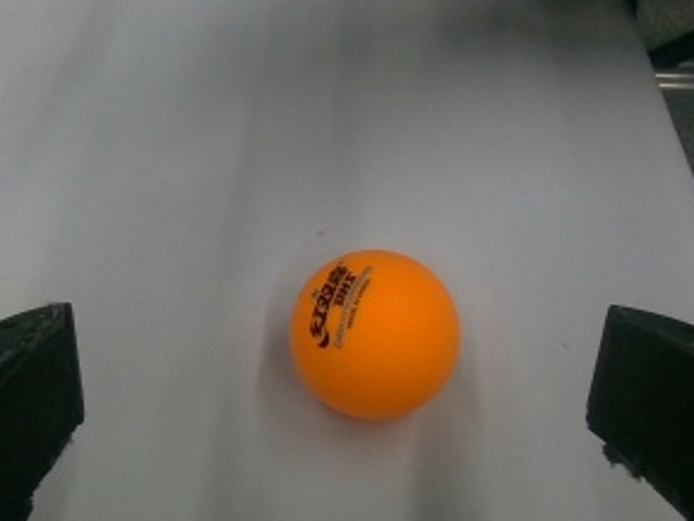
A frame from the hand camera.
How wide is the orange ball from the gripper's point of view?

1.5 in

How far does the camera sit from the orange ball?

4.4 in

